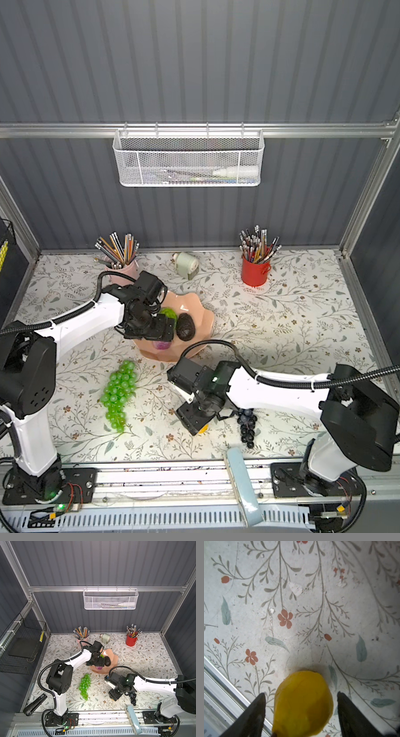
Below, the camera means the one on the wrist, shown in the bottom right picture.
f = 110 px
Give the lateral move that would center the gripper on the yellow fruit seen at (302, 710). Give it in mm.
Right by 1 millimetre
The yellow fruit seen at (302, 710) is how far from the camera?
Options: 82 millimetres | 47 millimetres
82 millimetres
